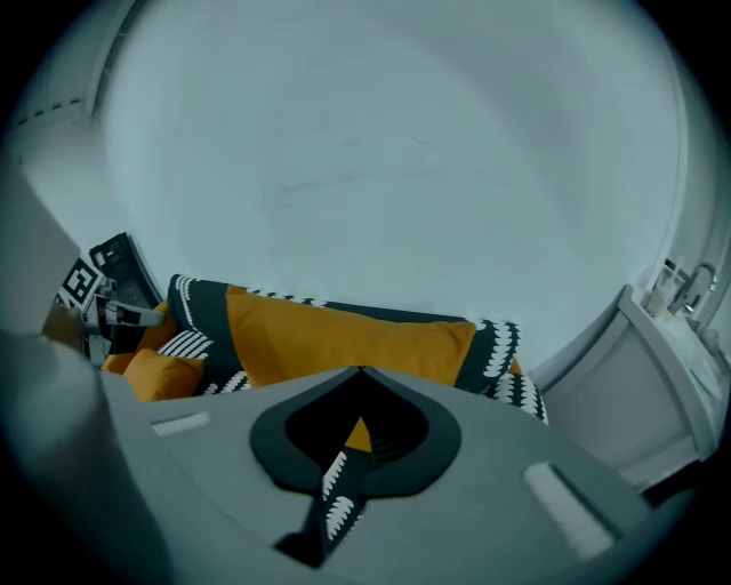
A string stretched from point (297,157) to point (217,296) would measure 56.5 cm.
The photo places point (324,241) at a depth of 37.0 cm.
Seen from the camera, point (387,190) lies at a depth of 28.3 cm.
The depth at point (255,170) is 31.1 cm.
The distance of point (343,243) from point (255,170) is about 27.4 cm.
